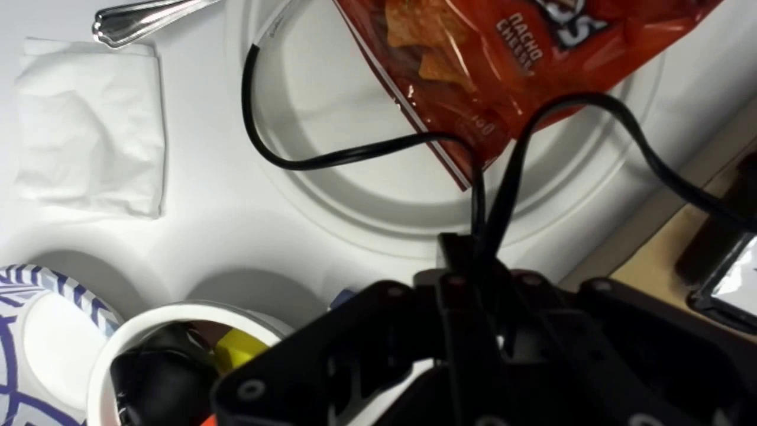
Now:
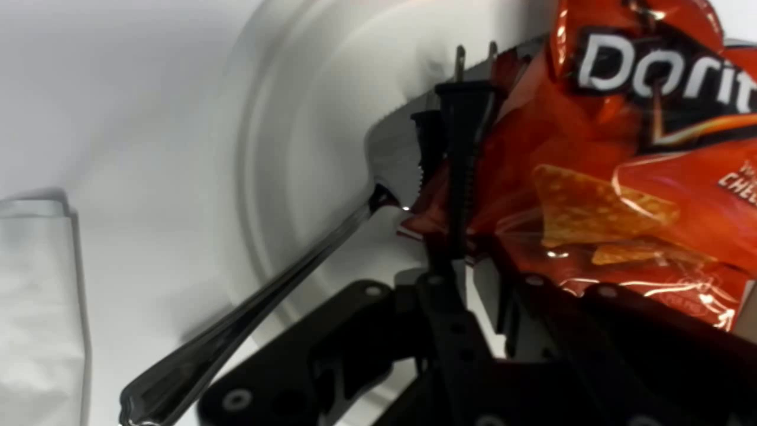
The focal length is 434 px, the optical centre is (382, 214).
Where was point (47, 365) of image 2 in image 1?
[145, 147]
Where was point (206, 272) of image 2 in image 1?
[230, 101]
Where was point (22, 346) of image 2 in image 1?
[133, 133]
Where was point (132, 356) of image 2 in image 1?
[189, 150]
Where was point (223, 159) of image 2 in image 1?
[240, 21]
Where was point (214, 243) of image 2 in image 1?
[233, 81]
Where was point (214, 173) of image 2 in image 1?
[235, 31]
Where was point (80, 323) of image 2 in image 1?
[162, 125]
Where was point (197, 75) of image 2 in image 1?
out of view
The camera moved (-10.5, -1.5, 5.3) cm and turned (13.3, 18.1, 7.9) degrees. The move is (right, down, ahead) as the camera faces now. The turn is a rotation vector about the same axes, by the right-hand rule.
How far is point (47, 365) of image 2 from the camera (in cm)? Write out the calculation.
Same point in image 1: (145, 147)
Lens distortion: small
Without the rotation = (145, 147) rotated by (-13.3, -18.1, -7.9) degrees = (-81, 298)
Parallax in x = -81 - 47 = -128 px
Pixels from centre = -81 - 382 = -463 px
Depth = (focal length × move right - pixels from centre × move ahead) / parallax = (434 × (-10.5) - (-463) × 5.3) / (-128) = (-4557 - (-2453.9)) / (-128) = -2103.1 / (-128) = 16.4 cm
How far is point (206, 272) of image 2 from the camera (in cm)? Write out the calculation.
Same point in image 1: (230, 101)
Lens distortion: small
Without the rotation = (230, 101) rotated by (-13.3, -18.1, -7.9) degrees = (48, 229)
Parallax in x = 48 - 206 = -158 px
Pixels from centre = 48 - 382 = -334 px
Depth = (focal length × move right - pixels from centre × move ahead) / parallax = (434 × (-10.5) - (-334) × 5.3) / (-158) = (-4557 - (-1770.2)) / (-158) = -2786.8 / (-158) = 17.6 cm
